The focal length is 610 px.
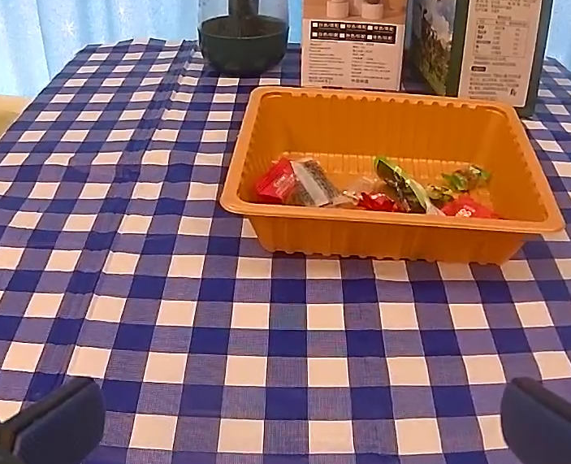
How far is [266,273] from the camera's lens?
1.631ft

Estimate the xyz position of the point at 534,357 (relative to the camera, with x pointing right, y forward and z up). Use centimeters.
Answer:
(18.6, 42.1, -9.4)

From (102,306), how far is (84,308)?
1.5 cm

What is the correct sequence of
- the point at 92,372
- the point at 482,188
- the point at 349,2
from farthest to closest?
the point at 349,2
the point at 482,188
the point at 92,372

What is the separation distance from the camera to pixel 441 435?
0.37 meters

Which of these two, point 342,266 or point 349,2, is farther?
point 349,2

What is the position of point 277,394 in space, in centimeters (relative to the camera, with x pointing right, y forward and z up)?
(-0.6, 39.8, -10.9)

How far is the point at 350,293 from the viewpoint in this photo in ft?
1.57

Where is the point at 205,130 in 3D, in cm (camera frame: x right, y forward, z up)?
(-9.2, 68.7, 11.7)

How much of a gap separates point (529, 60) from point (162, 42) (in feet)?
1.86

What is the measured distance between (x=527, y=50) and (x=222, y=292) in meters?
0.48

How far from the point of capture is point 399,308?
46.5 centimetres

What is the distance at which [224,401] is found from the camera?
0.39 meters

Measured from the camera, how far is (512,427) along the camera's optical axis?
0.394 feet

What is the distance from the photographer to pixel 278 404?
0.39 meters

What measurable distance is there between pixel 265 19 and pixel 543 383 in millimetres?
627

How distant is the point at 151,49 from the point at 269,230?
554 mm

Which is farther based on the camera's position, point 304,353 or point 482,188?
point 482,188

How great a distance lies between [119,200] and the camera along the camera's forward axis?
0.58 meters

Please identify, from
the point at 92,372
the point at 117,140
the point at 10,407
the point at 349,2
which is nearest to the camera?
the point at 10,407

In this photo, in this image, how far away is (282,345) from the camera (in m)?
0.43

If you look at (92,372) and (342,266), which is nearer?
(92,372)

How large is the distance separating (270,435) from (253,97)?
353 millimetres
